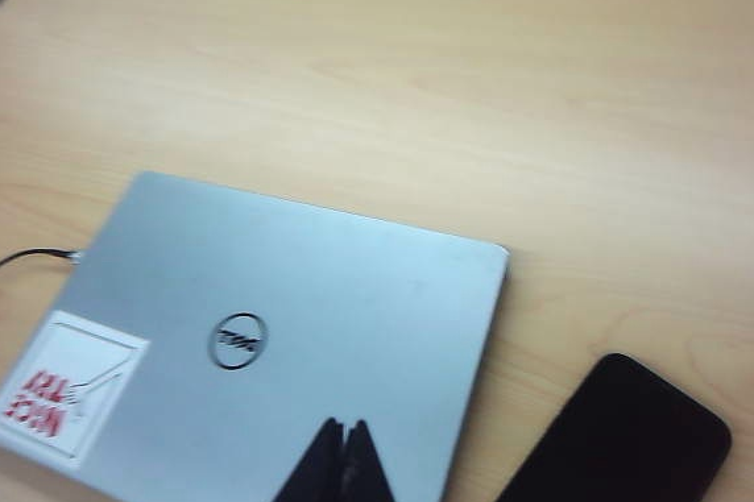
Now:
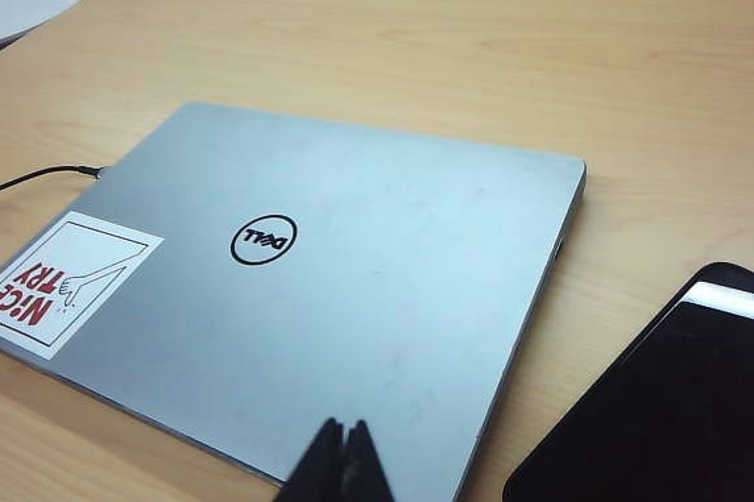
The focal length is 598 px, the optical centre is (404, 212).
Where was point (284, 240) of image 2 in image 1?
[256, 341]
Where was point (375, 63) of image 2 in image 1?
[315, 107]
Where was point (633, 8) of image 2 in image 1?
[555, 38]
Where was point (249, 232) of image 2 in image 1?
[224, 333]
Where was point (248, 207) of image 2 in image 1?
[218, 304]
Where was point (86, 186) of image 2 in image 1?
[62, 269]
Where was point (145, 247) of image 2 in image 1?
[133, 350]
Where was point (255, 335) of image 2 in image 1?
[244, 443]
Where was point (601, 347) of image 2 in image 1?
[522, 429]
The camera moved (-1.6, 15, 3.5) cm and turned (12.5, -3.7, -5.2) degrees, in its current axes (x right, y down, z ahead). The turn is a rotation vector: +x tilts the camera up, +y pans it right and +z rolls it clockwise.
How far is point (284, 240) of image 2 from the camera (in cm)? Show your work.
Same point in image 1: (256, 341)
Lens distortion: small
With the camera's turn undone = (256, 341) rotated by (-12.5, 3.7, 5.2) degrees = (270, 470)
Parallax in y = 470 − 240 = 230 px
Pixels from centre = 470 − 212 = 258 px
Depth = (focal length × move down − pixels from centre × move ahead) ÷ parallax = (598 × 15 − 258 × 3.5) ÷ 230 = (8970 − 903) ÷ 230 = 8067 ÷ 230 = 35.1 cm
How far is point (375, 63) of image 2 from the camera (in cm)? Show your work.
Same point in image 1: (315, 107)
Lens distortion: small
With the camera's turn undone = (315, 107) rotated by (-12.5, 3.7, 5.2) degrees = (359, 233)
Parallax in y = 233 − 63 = 170 px
Pixels from centre = 233 − 212 = 21 px
Depth = (focal length × move down − pixels from centre × move ahead) ÷ parallax = (598 × 15 − 21 × 3.5) ÷ 170 = (8970 − 73.5) ÷ 170 = 8896.5 ÷ 170 = 52.3 cm
